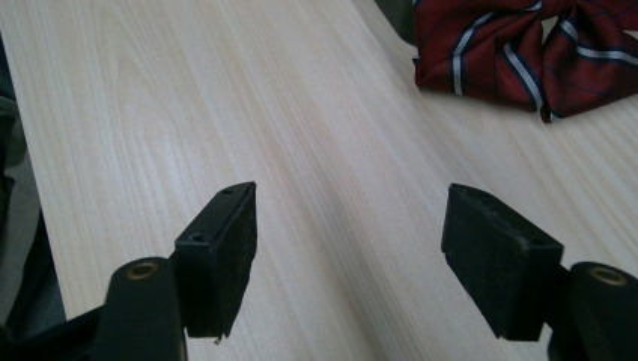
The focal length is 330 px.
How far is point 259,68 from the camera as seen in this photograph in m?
0.199

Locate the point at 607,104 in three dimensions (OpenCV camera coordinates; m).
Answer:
(0.158, -0.041, 0.177)

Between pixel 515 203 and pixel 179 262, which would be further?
pixel 515 203

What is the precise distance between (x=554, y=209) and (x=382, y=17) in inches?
5.82

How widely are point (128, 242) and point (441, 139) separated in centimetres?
17.9

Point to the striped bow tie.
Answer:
(518, 48)

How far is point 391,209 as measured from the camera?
0.172 meters

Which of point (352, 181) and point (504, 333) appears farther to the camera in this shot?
point (352, 181)

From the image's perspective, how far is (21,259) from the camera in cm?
23.7

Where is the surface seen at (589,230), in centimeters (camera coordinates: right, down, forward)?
(13.6, 2.5, 16.3)

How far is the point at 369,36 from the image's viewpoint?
0.661 ft

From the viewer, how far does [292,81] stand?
19.6 cm

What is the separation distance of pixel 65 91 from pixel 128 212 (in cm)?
9.5

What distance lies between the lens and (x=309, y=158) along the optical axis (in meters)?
0.182

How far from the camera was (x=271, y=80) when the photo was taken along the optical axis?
19.7cm

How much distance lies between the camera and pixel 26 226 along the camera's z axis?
240 mm

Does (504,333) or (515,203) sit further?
(515,203)

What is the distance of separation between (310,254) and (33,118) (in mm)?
190
